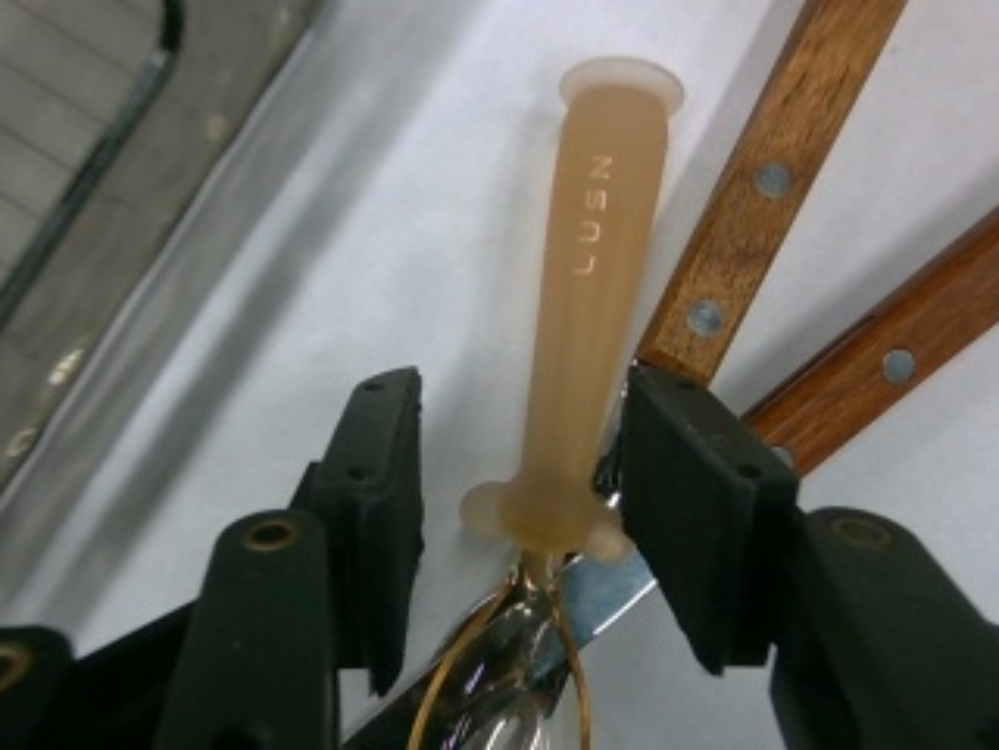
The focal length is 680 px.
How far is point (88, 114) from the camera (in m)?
0.12
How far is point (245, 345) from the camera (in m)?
0.12
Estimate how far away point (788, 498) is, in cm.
6.9
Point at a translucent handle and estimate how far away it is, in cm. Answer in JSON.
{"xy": [538, 507], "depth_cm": 10.6}
